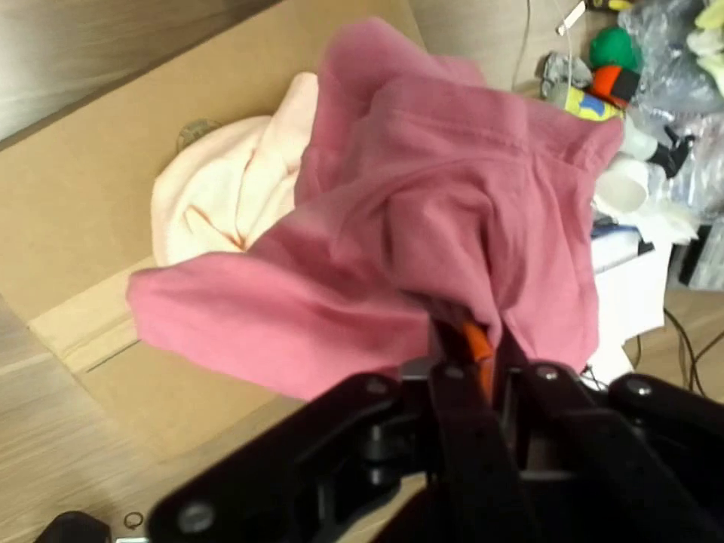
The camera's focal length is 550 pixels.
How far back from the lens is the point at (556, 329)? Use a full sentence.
The distance between the lens and the point at (556, 329) is 15.4 centimetres.
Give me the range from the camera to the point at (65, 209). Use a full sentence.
The camera depth at the point at (65, 209) is 49.2 centimetres.
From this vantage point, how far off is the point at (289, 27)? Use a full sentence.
The camera sees the point at (289, 27) at a depth of 49.4 centimetres.
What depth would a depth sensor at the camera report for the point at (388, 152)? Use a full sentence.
The camera's distance to the point at (388, 152) comes out to 16.8 centimetres.
